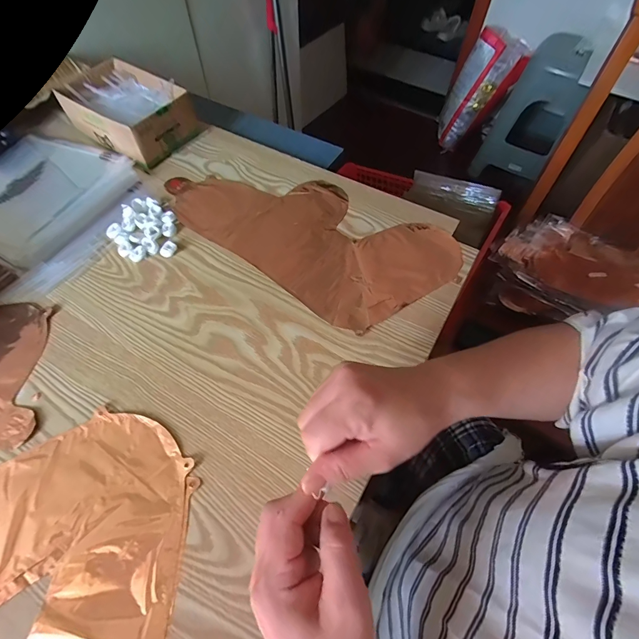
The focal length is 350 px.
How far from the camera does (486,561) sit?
0.272 meters

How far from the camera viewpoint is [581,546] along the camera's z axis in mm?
203

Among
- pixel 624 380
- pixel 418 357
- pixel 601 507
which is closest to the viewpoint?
pixel 601 507

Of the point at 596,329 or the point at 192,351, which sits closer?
the point at 596,329

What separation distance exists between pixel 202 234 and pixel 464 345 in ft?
1.900

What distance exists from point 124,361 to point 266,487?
0.716 ft

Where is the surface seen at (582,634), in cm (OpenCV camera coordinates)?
(13.5, 16.2, 18.0)

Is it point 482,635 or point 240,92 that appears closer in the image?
point 482,635

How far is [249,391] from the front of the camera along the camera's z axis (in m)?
0.384

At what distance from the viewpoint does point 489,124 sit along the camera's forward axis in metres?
1.966

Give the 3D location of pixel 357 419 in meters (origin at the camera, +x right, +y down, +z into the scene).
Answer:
(0.024, 0.063, 0.221)

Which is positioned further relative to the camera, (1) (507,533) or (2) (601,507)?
(1) (507,533)

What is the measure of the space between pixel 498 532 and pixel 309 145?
0.645 m

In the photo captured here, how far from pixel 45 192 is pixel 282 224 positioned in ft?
1.241

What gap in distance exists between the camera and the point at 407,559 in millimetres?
373

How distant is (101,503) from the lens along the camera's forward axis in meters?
0.330

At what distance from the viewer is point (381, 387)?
0.235m

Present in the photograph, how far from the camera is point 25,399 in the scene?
1.251ft

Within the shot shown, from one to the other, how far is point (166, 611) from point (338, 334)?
11.74 inches

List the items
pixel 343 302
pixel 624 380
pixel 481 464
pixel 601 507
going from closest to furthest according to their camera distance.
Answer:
pixel 601 507 < pixel 624 380 < pixel 343 302 < pixel 481 464

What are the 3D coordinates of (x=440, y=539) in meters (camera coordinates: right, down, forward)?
(0.123, 0.224, 0.357)

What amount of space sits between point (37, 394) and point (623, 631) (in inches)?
19.94

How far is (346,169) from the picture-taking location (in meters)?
1.034
